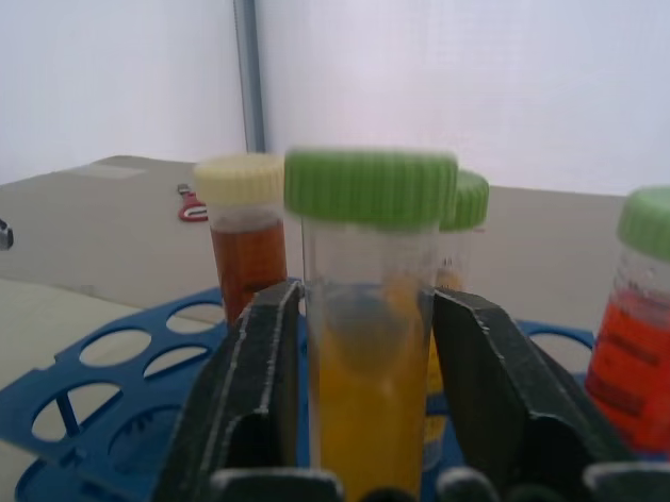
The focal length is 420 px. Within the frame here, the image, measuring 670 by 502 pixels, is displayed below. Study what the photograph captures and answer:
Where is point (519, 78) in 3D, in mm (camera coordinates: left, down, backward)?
(-301, -284, -685)

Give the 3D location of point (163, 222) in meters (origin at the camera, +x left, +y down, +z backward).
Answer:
(0.186, -0.031, -0.453)

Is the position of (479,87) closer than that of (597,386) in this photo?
No

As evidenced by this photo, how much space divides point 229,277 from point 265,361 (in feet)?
0.330

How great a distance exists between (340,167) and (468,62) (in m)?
0.742

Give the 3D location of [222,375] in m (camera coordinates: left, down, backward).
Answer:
(0.017, 0.019, -0.062)

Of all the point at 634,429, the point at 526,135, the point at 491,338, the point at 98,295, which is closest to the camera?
the point at 491,338

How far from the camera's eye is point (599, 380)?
0.138m

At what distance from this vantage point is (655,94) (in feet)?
2.026

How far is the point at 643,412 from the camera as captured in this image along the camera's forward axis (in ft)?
0.419

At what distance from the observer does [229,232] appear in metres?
0.151

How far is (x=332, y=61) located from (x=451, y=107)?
0.240 m

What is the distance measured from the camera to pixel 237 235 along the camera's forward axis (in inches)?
5.97

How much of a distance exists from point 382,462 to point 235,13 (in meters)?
0.922

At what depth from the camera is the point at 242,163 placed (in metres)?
0.151

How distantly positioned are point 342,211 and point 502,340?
1.34 inches

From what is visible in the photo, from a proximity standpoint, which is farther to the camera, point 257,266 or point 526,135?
point 526,135

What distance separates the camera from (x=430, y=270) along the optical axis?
0.082 metres

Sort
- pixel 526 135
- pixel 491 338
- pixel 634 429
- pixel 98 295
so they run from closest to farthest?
pixel 491 338, pixel 634 429, pixel 98 295, pixel 526 135

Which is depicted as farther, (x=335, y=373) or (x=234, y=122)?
(x=234, y=122)

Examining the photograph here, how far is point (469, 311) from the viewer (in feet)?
0.258

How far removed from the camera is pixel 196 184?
146mm

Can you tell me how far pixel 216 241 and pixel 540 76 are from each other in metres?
0.695
